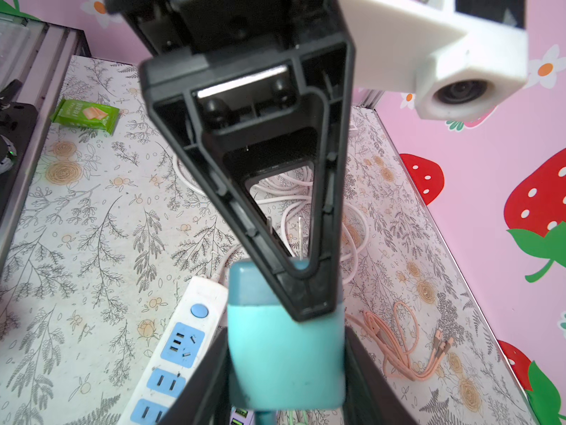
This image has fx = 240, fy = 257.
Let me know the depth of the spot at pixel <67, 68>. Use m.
0.423 meters
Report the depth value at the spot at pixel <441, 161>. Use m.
0.560 meters
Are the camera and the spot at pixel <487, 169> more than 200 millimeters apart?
yes
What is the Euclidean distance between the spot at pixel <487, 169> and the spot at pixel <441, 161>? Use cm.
9.8 centimeters
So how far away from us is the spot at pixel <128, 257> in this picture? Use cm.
31.2 centimeters
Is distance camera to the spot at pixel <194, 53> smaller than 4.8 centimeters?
no
